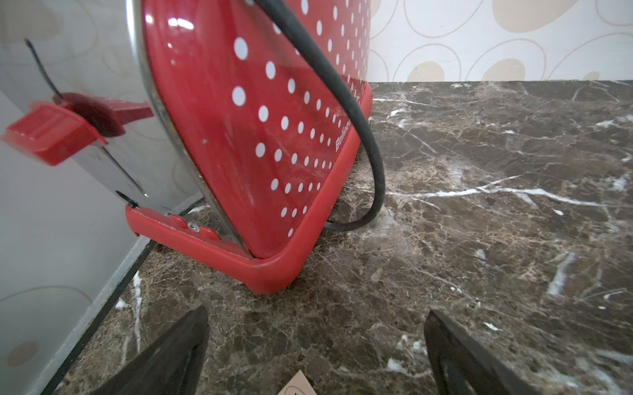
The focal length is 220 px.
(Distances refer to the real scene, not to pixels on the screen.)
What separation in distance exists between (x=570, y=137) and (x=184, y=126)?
0.359 m

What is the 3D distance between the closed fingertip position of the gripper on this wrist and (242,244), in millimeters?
68

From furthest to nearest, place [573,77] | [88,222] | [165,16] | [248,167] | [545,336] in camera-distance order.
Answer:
[573,77], [88,222], [545,336], [248,167], [165,16]

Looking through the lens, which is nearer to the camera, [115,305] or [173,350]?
[173,350]

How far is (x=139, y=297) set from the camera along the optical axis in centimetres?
19.0

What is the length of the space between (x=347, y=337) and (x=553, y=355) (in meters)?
0.124

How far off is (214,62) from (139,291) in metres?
0.206

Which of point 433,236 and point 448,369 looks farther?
point 433,236

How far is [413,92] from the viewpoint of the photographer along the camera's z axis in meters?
0.327

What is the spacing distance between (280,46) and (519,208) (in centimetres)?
23.0

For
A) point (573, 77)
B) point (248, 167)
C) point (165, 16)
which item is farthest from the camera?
point (573, 77)

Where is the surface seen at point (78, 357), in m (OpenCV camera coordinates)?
(-0.178, 0.114, 0.167)

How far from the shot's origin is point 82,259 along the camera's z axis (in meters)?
0.223

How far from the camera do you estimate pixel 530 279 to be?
160 millimetres

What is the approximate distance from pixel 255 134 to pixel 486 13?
397 mm

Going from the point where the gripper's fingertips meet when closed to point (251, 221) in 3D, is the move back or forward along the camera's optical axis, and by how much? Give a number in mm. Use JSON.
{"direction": "forward", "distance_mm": 28}

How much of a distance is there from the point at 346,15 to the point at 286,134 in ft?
0.318

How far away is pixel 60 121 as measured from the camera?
0.090 m

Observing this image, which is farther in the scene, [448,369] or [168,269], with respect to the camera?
[168,269]

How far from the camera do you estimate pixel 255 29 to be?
81mm

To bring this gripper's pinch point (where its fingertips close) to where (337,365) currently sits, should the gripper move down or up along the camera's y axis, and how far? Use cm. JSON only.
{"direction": "down", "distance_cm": 5.2}

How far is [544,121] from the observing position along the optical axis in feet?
0.839

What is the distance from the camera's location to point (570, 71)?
32.5cm

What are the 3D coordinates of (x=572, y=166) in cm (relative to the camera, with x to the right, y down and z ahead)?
(25.1, -2.9, 21.4)

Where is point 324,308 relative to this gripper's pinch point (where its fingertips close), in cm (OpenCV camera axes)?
(0.9, 2.8, 7.1)

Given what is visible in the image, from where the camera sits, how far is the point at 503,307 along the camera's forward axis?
0.498 feet

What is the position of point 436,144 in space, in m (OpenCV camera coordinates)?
(0.142, -0.057, 0.256)
